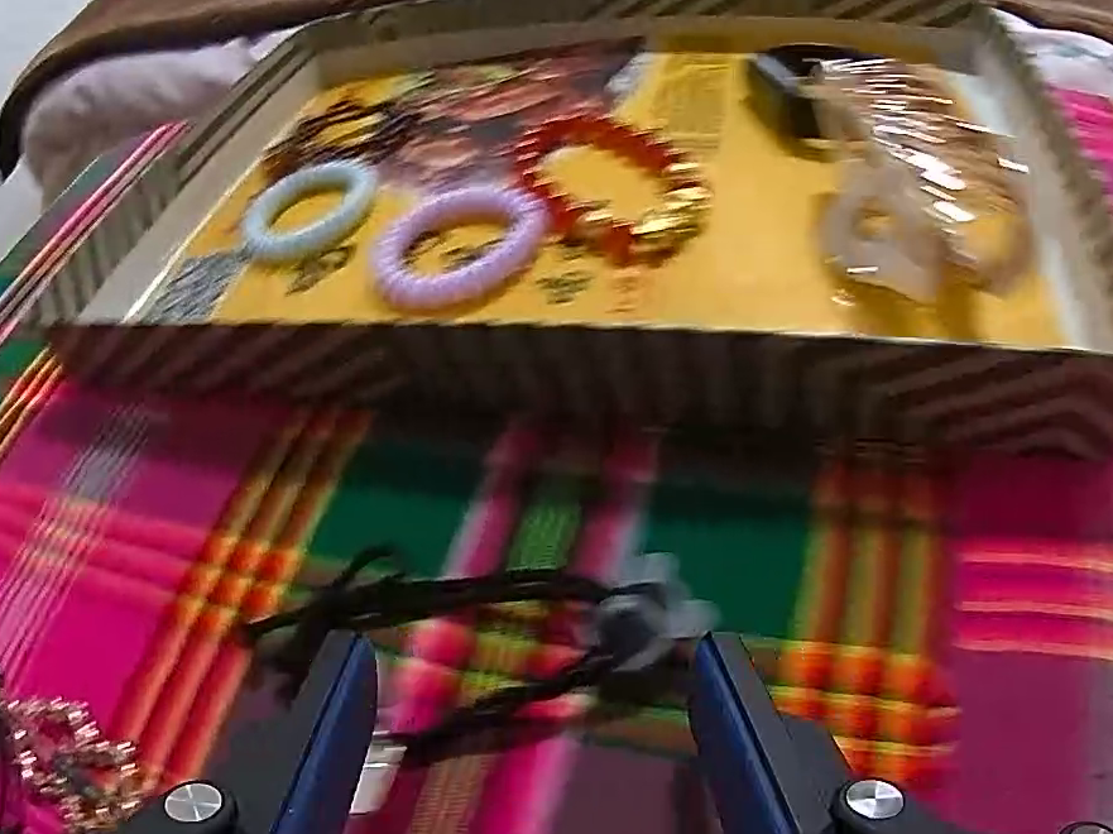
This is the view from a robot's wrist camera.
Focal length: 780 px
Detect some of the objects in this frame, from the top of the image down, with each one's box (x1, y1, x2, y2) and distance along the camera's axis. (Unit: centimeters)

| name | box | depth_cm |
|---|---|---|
| clear plastic packet | [807, 61, 1036, 302] | 15.0 |
| red beaded bracelet | [509, 114, 711, 267] | 21.2 |
| beaded bracelet | [241, 160, 378, 264] | 26.5 |
| purple spiral hair tie | [371, 183, 551, 312] | 21.9 |

